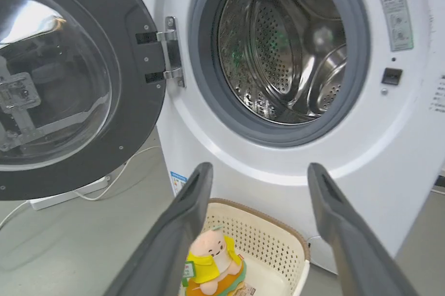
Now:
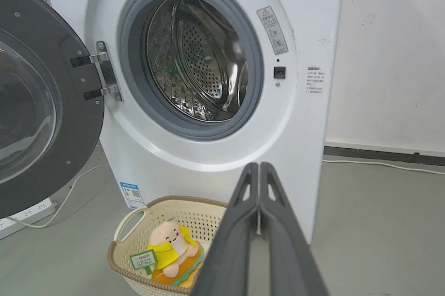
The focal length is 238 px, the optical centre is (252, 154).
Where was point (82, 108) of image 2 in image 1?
[141, 91]
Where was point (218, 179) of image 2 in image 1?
[280, 194]
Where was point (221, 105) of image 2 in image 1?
[286, 101]
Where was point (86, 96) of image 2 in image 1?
[148, 78]
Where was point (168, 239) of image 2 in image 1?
[211, 252]
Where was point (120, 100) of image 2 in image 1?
[182, 85]
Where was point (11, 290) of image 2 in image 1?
[53, 261]
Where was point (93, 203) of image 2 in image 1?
[143, 185]
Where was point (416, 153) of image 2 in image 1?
out of view
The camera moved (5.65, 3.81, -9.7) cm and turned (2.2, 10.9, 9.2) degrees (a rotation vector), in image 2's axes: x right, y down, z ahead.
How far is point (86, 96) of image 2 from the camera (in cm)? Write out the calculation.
In image 1: (148, 78)
Lens distortion: small
With the camera's turn undone = (148, 78) rotated by (-2.2, -10.9, -9.2) degrees = (78, 103)
Shift in x = 78 - 86 = -8 px, too small to triangulate
Depth by eye: about 52.7 cm
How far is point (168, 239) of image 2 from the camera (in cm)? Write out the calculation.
In image 1: (211, 252)
Lens distortion: small
With the camera's turn undone = (211, 252) rotated by (-2.2, -10.9, -9.2) degrees = (180, 277)
Shift in y = 277 - 239 = 38 px
Pixels from centre = 277 - 154 = 123 px
Depth = (focal length * move down - pixels from centre * move ahead) / shift = (238 * 3.81 - 123 * (-9.7)) / 38 = (906.78 - (-1193.1)) / 38 = 2099.88 / 38 = 55.3 cm
